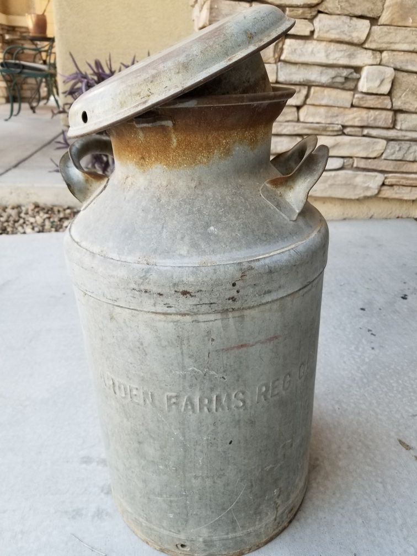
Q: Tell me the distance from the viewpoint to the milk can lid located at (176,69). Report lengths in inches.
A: 25.6 in
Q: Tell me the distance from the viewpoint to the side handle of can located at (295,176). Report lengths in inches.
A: 29.6 in
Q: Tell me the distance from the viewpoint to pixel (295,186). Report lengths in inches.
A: 29.7 in
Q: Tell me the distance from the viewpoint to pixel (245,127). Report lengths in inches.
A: 28.9 in
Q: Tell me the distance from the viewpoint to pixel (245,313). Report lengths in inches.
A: 28.5 in
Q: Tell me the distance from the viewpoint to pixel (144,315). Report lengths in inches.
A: 28.5 in
